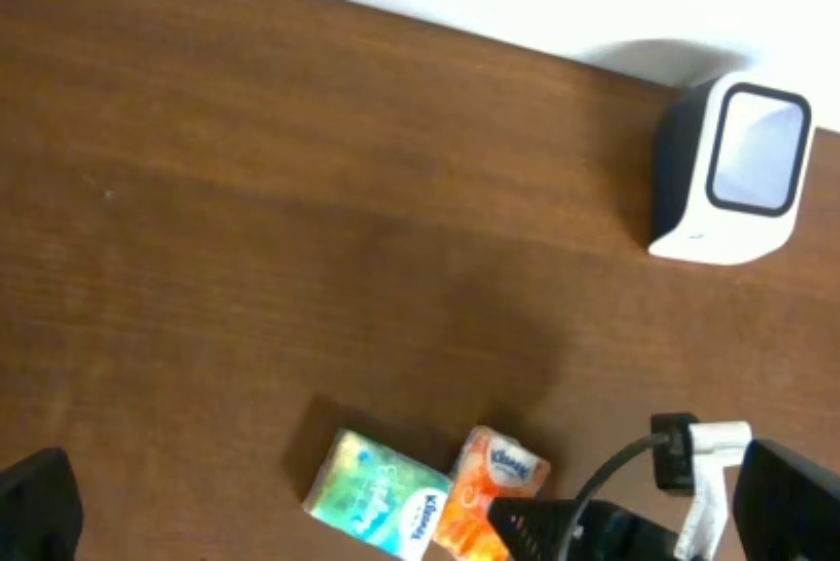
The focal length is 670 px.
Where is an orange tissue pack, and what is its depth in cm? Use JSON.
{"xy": [500, 469], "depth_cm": 41.4}
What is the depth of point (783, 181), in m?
0.46
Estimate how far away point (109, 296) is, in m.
0.40
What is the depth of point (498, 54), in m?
0.51
